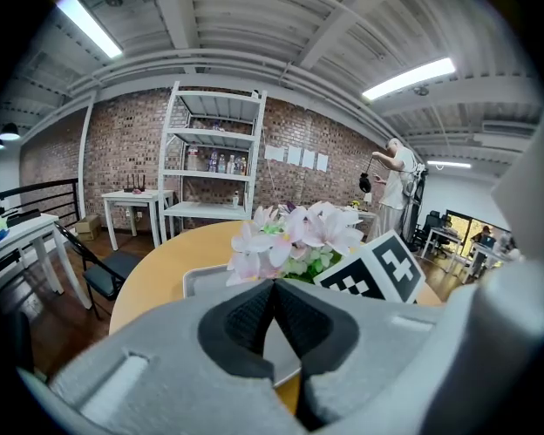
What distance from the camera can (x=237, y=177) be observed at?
135.3 cm

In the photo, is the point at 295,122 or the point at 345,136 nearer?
the point at 295,122

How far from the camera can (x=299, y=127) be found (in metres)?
1.948

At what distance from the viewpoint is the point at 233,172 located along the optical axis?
136.7 centimetres

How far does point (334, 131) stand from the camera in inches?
83.46

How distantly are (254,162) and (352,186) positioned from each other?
2.345 meters

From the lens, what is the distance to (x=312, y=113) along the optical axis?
1.927 meters

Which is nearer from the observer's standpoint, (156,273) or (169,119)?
(156,273)

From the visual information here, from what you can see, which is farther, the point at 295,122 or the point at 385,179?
the point at 385,179

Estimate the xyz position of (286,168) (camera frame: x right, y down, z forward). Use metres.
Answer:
(0.235, -0.806, 2.086)

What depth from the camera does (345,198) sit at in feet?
8.593

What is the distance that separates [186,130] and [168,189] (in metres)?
1.045

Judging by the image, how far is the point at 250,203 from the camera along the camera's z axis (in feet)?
4.660

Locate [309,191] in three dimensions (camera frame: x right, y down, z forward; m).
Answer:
(0.675, -0.480, 2.326)

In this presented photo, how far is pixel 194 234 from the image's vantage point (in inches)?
20.02

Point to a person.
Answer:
(397, 175)

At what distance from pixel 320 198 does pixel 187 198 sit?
7.531 feet

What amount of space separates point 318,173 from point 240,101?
5.609 feet
